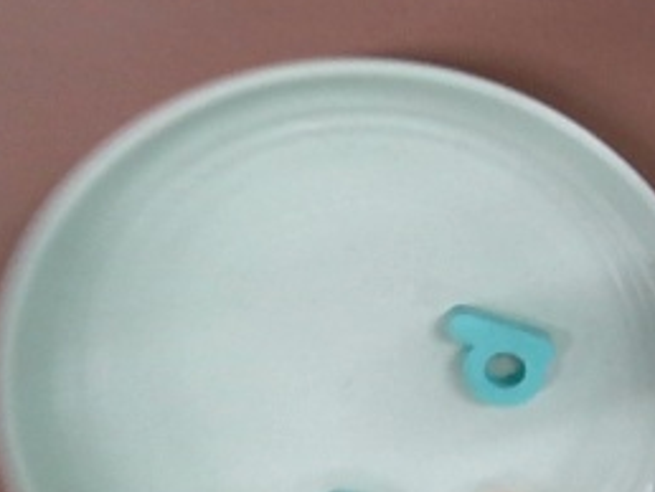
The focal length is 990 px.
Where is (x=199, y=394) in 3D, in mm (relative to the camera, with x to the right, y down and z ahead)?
(-36, 43, 291)

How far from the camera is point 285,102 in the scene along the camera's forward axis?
254 millimetres

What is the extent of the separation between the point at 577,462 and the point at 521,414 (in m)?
0.02

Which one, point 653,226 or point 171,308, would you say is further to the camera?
point 171,308

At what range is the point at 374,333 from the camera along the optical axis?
281 millimetres

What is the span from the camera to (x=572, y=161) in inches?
9.72

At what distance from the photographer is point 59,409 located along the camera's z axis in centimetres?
28.4

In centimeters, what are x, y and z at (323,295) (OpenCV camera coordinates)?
(-0.1, 1.4, 27.8)

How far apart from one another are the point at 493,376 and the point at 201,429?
3.44 inches

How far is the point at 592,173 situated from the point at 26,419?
166mm

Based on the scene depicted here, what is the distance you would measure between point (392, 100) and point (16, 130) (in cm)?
10.0

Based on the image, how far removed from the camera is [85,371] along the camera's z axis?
0.937ft

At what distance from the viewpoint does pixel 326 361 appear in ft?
0.93

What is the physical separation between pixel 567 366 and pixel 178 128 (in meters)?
0.12

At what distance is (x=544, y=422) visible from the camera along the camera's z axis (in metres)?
0.28

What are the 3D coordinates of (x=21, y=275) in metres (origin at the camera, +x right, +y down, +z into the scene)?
(-0.076, 0.008, 0.262)

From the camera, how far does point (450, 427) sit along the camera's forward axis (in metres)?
0.29

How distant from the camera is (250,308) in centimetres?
28.1

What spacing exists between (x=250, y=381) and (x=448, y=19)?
0.12m

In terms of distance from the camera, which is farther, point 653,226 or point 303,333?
point 303,333

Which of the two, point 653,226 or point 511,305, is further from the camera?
point 511,305
